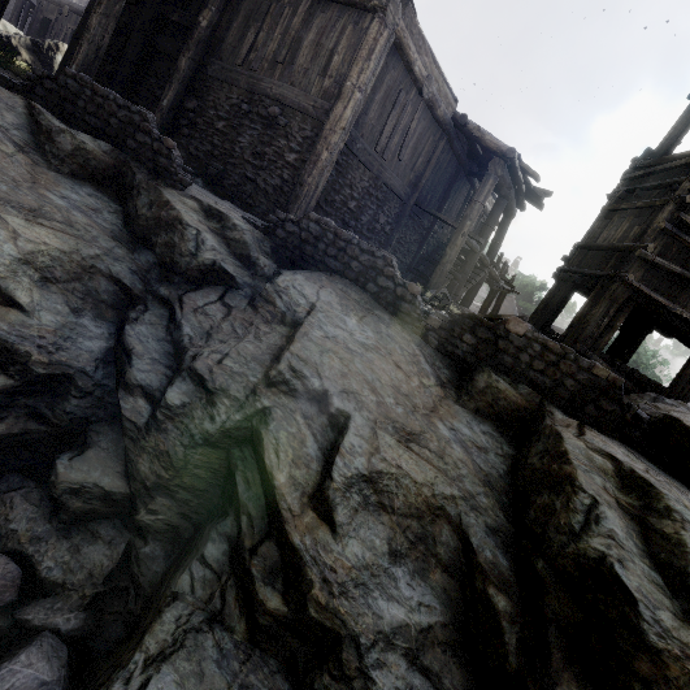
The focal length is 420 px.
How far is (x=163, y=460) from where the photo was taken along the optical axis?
516 centimetres

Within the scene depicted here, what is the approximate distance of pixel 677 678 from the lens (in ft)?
9.41

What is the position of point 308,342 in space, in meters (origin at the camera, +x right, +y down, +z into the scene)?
(-0.47, -0.02, 5.59)

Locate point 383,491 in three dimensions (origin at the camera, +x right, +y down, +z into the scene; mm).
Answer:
(437, 1609, 4464)

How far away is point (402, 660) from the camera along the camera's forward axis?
3753 mm

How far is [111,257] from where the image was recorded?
6425 millimetres

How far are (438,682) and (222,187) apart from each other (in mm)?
10482

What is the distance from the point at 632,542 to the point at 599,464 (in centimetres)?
95

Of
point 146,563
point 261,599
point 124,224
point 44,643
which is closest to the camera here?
point 261,599

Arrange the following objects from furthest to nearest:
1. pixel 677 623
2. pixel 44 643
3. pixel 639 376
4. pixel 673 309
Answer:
pixel 639 376 > pixel 673 309 > pixel 44 643 > pixel 677 623

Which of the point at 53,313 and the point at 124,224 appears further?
the point at 124,224

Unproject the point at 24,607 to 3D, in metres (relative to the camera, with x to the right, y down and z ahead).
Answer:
(-3.49, 2.88, 4.67)

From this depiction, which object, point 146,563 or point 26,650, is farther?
point 146,563

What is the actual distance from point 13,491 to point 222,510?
2.58 metres

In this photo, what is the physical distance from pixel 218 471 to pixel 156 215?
13.8 feet

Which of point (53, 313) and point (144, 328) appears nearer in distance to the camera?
point (53, 313)

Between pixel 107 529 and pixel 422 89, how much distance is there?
11926mm

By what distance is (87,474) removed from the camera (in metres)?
5.27

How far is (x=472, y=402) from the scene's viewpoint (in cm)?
572

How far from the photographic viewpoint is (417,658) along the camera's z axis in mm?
3820

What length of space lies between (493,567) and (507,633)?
0.62 meters

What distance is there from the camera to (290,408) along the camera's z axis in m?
5.04

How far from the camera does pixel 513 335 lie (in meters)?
6.01
